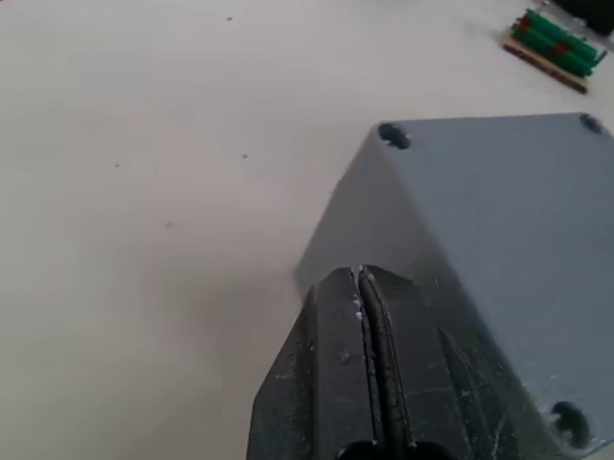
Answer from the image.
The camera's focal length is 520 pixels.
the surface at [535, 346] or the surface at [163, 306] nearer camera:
The surface at [535, 346]
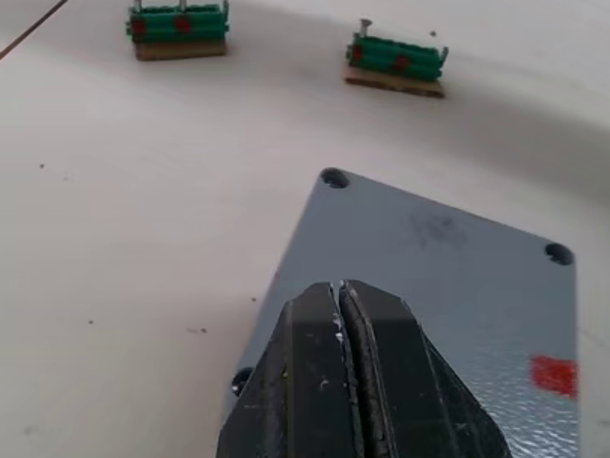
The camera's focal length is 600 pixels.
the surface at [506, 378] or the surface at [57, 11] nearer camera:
The surface at [506, 378]
